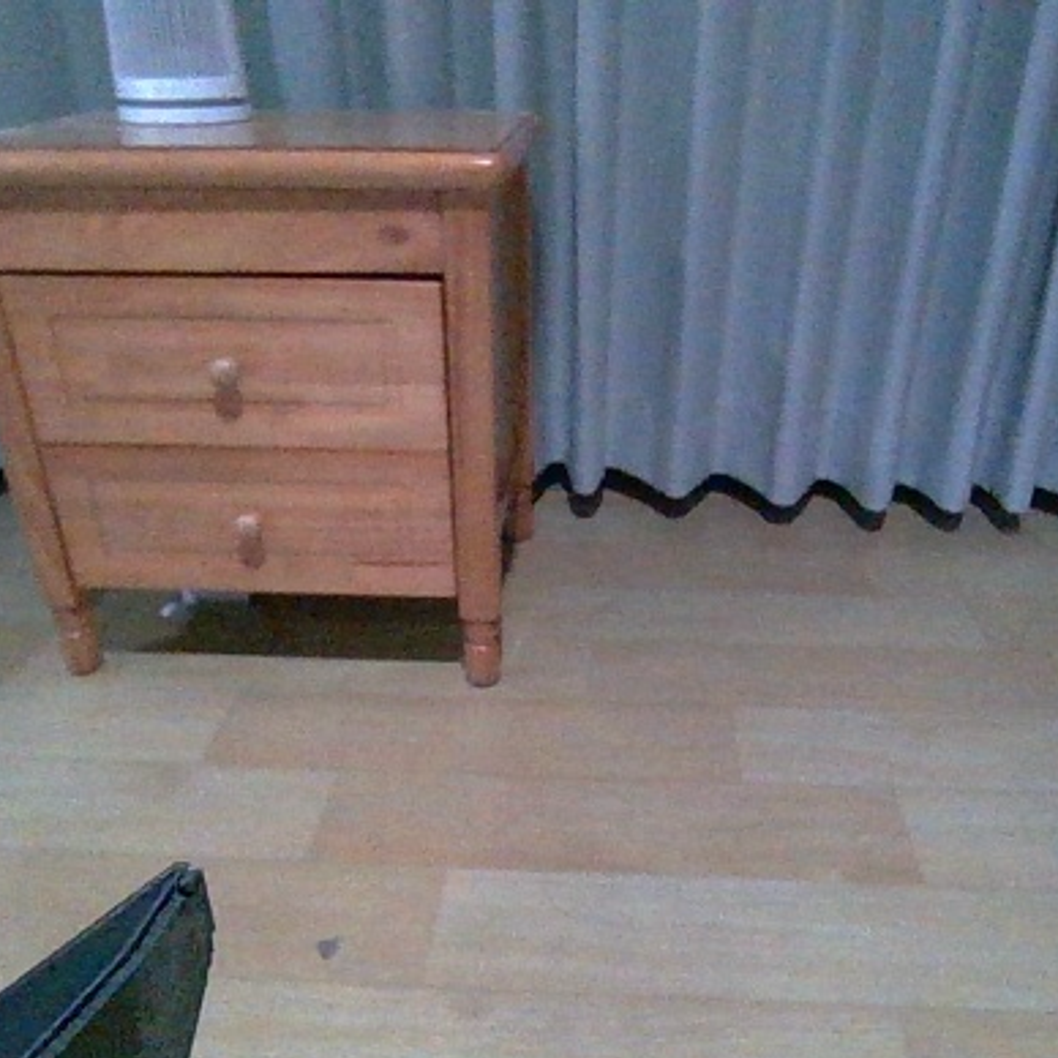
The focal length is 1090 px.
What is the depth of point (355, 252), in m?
0.854
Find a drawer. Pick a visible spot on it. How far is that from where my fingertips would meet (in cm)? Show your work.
Where the fingertips would meet: at (664, 911), depth ≈ 10.0 cm
Drawer: at (132, 361), depth ≈ 91.3 cm
Forward = object depth − fingertip depth = 91.3 − 10.0 = 81.3 cm
Right of the fingertips ≈ -38.5 cm
Down from the fingertips ≈ -28.1 cm
Total distance = √(forward² + right² + down²) = √(81.3² + (-38.5)² + (-28.1)²) = 94.2 cm
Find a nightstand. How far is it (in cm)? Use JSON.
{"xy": [254, 328], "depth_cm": 89.2}
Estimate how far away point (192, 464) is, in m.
0.966
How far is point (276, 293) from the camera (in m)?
0.878
